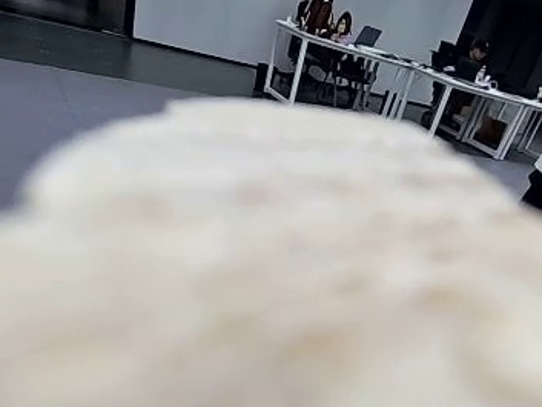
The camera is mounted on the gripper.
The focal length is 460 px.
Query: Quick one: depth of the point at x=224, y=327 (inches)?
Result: 2.6 inches
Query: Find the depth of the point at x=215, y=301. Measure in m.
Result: 0.071 metres
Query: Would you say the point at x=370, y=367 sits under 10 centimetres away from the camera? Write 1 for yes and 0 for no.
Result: 1
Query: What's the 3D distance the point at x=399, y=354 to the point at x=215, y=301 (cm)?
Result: 2.8 centimetres
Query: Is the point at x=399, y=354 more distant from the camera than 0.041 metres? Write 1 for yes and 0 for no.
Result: 1
